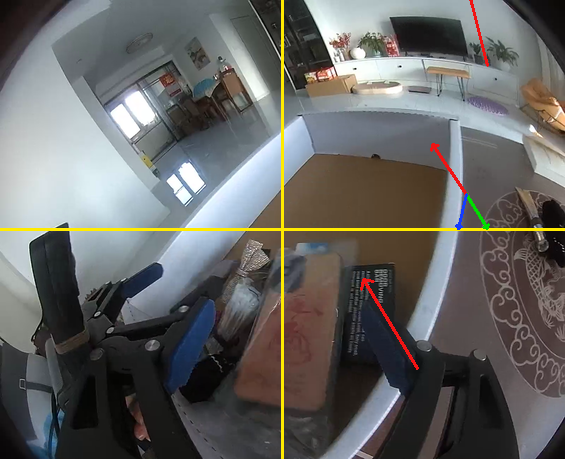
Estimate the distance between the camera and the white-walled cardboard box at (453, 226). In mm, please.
130 mm

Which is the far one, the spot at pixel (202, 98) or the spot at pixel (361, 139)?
the spot at pixel (202, 98)

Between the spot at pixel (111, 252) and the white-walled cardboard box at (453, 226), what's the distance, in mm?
2209 mm

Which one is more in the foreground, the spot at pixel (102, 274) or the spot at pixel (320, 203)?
the spot at pixel (320, 203)

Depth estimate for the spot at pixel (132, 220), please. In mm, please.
1610 mm

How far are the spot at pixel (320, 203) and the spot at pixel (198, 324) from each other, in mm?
302 mm

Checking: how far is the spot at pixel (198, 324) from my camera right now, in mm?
89 mm

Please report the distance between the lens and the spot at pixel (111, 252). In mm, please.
1529 mm

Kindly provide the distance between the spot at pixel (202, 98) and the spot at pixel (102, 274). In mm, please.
3466 mm

